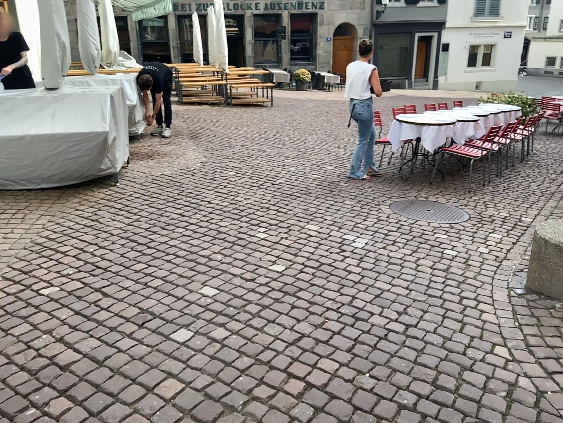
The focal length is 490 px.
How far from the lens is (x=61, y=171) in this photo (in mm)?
4734

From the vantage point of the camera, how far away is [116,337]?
7.90 ft

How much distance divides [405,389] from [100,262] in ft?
7.02

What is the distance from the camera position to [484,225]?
179 inches

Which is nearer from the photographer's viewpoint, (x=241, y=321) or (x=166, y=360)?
(x=166, y=360)

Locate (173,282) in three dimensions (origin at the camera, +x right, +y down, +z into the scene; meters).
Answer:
(-0.68, 0.45, 3.02)

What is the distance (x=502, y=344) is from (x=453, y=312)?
36 centimetres

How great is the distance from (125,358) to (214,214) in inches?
86.9

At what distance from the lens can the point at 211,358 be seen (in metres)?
2.29

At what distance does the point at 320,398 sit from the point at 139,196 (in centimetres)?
327

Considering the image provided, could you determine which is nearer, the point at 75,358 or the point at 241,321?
the point at 75,358

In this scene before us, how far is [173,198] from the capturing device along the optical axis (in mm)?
4755

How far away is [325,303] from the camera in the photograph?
289 cm

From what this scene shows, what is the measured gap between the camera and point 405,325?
2.68 m

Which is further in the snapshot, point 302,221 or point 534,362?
point 302,221

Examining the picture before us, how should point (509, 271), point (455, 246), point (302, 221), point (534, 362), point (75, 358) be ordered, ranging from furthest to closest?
point (302, 221) → point (455, 246) → point (509, 271) → point (534, 362) → point (75, 358)

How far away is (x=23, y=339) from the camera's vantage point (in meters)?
2.36

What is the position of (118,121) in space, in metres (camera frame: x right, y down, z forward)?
(-1.66, -0.92, 4.91)

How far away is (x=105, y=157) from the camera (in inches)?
190

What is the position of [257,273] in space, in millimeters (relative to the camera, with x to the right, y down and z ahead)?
(-161, 413, 3224)

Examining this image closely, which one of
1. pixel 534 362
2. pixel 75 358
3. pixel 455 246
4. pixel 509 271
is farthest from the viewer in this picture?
pixel 455 246

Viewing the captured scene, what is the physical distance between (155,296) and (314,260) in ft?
3.94

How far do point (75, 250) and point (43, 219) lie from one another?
2.82ft
